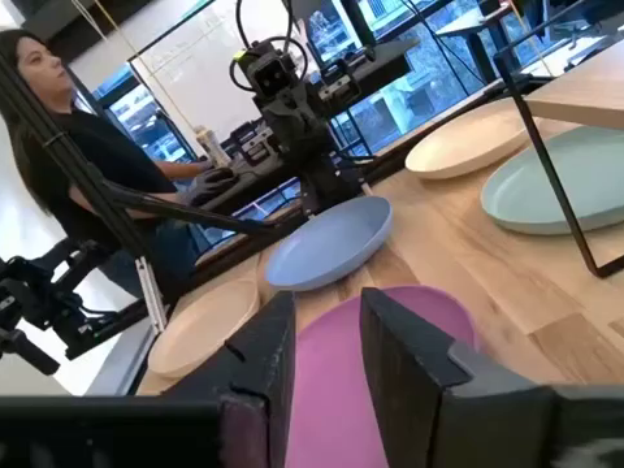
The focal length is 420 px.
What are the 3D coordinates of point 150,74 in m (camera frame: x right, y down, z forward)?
(-1.249, -1.228, 3.173)

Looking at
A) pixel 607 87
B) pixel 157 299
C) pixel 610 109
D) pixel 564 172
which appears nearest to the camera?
pixel 610 109

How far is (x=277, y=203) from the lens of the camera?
1028 millimetres

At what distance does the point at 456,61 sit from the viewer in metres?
3.082

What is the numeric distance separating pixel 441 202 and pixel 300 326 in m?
0.247

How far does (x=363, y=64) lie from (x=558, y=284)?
90.1cm

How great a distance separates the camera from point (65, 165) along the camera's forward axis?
2.378 feet

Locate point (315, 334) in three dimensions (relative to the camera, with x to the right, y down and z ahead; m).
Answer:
(0.003, 0.101, 0.422)

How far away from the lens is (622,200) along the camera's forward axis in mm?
376

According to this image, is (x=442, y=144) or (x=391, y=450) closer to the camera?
(x=391, y=450)

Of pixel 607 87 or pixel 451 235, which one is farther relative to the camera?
pixel 451 235

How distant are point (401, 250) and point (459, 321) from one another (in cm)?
19.0

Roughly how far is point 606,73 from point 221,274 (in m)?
0.667

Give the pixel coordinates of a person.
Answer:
(105,141)

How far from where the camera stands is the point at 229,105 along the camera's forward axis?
3214 millimetres

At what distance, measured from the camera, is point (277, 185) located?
3.605 ft

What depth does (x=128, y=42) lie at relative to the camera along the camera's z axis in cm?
311.2

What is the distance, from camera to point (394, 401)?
0.080 m
